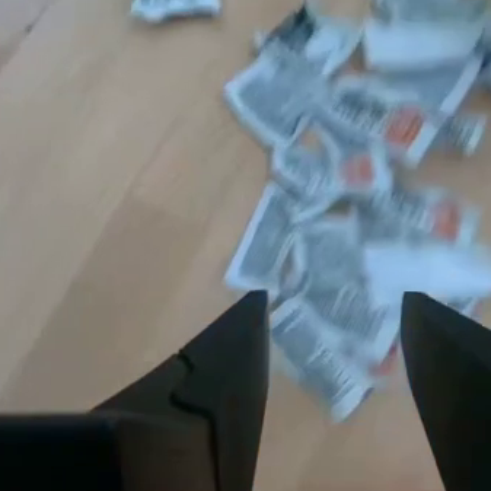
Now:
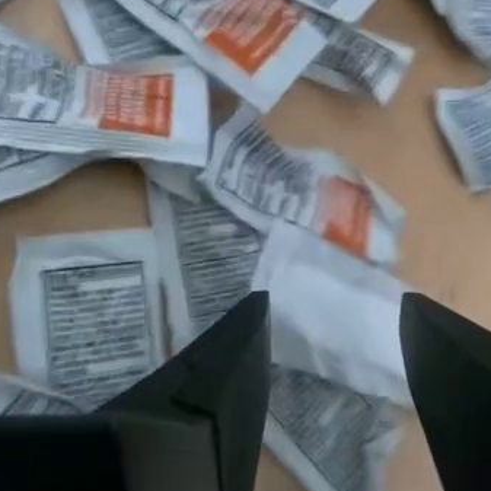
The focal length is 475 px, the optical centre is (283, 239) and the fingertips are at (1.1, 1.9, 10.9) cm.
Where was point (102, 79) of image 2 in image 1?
[342, 164]
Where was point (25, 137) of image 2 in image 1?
[317, 192]
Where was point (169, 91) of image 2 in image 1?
[369, 164]
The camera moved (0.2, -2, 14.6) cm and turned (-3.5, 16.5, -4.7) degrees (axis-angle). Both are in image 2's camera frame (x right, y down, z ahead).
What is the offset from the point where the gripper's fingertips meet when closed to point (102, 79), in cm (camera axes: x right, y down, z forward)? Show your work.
In image 1: (342, 164)
Lens distortion: small
Corrected for the turn = (342, 164) rotated by (3.5, -16.5, 4.7) degrees = (212, 133)
Shift in x = 212 - 102 = 110 px
Pixels from centre = 212 - 283 = -71 px
Depth = (focal length * move right - pixels from centre * move ahead) / shift = (475 * 0.2 - (-71) * 14.6) / 110 = (95 - (-1036.6)) / 110 = 1131.6 / 110 = 10.3 cm
Right of the camera = (x - centre x) * depth / focal length = (102 - 283) * 10.3 / 475 = -3.9 cm
Down from the camera = (y - centre y) * depth / focal length = (79 - 239) * 10.3 / 475 = -3.5 cm
From the fingertips = (right, down, depth) - fingertips = (-3.9, -3.5, 10.3) - (1.1, 1.9, 10.9) = (-5.0, -5.4, -0.6) cm
Between the fingers? no
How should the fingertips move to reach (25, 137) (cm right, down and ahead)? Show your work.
In image 1: (317, 192)
Lens distortion: small
Corrected for the turn = (317, 192) rotated by (3.5, -16.5, 4.7) degrees = (183, 158)
Shift in x = 183 - 25 = 158 px
Pixels from centre = 183 - 283 = -100 px
Depth = (focal length * move right - pixels from centre * move ahead) / shift = (475 * 0.2 - (-100) * 14.6) / 158 = (95 - (-1460)) / 158 = 1555 / 158 = 9.8 cm
Right of the camera = (x - centre x) * depth / focal length = (25 - 283) * 9.8 / 475 = -5.3 cm
Down from the camera = (y - centre y) * depth / focal length = (137 - 239) * 9.8 / 475 = -2.1 cm
From the fingertips = (right, down, depth) - fingertips = (-5.3, -2.1, 9.8) - (1.1, 1.9, 10.9) = (-6.4, -4.0, -1.1) cm
Between the fingers? no
